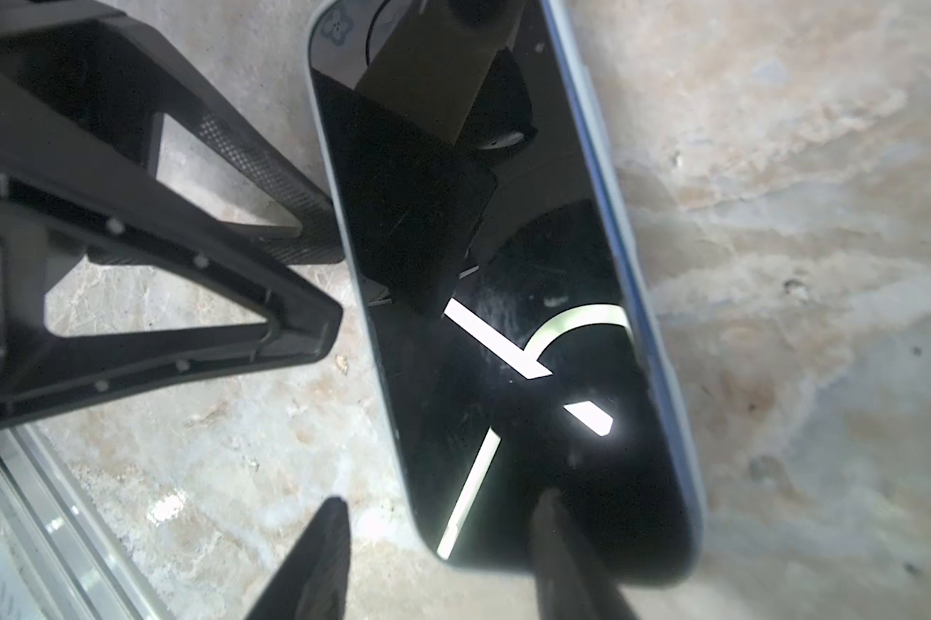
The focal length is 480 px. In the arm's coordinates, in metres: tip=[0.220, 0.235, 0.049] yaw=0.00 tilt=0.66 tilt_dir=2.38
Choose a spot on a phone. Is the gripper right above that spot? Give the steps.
Phone: at (526, 378)
Where the gripper would land: (494, 463)
Gap right in the picture ≈ 0.009 m
Gap up in the picture ≈ 0.022 m
Picture right, in the arm's axes = (cos(yaw), sin(yaw)) = (cos(0.00), sin(0.00)) = (1.000, 0.000)
Picture up, in the arm's axes = (-sin(yaw), cos(yaw)) = (0.000, 1.000)
Move = gap right × picture right + gap up × picture up = 0.009 × (1.000, 0.000) + 0.022 × (0.000, 1.000) = (0.009, 0.022) m
Goal = tip + move = (0.220, 0.235) + (0.009, 0.022) = (0.229, 0.257) m
Length of the move = √(0.009² + 0.022²) = 0.024 m
Lined up (within 0.02 m)? 0.024 ≥ 0.02, so no
